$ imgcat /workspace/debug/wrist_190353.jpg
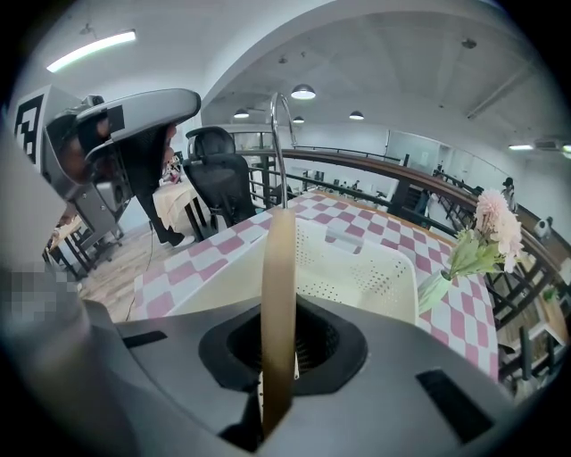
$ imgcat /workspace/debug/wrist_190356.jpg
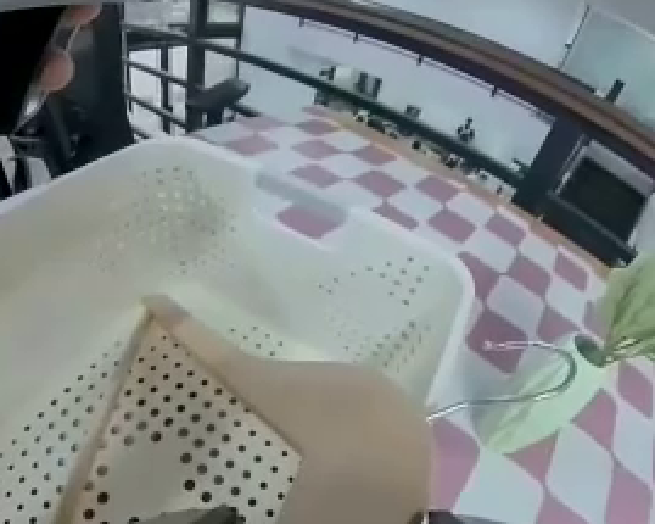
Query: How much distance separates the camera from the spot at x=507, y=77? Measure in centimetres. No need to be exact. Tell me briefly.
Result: About 69 cm.
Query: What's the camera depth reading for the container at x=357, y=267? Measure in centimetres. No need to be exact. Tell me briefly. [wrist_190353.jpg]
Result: Roughly 24 cm.
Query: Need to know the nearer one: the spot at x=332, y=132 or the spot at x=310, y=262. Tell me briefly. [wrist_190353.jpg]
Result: Going with the spot at x=310, y=262.
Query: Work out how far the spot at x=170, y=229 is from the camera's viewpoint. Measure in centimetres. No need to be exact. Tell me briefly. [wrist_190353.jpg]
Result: Somewhere near 141 cm.
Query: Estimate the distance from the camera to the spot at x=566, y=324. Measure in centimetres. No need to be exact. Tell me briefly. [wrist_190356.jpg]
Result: The camera is 44 cm from the spot at x=566, y=324.
